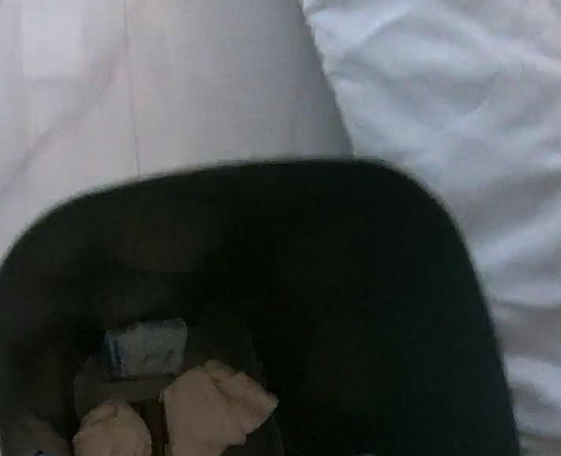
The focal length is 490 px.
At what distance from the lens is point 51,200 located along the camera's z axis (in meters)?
0.447

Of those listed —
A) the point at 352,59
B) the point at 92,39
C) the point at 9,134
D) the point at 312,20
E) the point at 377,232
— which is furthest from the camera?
the point at 92,39

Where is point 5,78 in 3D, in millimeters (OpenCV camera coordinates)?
(-305, -191, 482)

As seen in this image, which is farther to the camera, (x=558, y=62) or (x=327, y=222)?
(x=327, y=222)

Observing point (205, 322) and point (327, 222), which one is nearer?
point (327, 222)

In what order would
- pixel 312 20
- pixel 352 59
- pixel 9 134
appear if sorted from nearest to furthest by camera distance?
pixel 352 59
pixel 312 20
pixel 9 134

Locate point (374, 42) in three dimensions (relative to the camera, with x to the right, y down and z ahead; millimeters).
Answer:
(68, -130, 318)

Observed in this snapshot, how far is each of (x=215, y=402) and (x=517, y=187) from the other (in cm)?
30.6

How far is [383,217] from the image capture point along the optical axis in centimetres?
25.5

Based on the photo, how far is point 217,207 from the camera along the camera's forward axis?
0.743ft

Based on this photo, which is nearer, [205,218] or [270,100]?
[205,218]

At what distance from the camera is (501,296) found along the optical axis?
224 millimetres

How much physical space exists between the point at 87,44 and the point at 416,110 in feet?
1.409

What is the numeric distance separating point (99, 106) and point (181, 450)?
14.75 inches

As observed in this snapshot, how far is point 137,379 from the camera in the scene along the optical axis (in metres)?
0.386

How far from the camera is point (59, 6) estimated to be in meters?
0.550

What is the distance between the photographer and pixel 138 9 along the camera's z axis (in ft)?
1.929

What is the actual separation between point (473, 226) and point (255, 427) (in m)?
0.273

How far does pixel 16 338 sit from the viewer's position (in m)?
0.166

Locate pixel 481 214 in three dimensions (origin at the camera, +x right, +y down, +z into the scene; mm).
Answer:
(105, -11, 240)

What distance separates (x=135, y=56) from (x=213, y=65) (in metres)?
0.097

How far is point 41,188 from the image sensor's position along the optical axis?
448 millimetres

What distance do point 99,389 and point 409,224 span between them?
0.925 feet
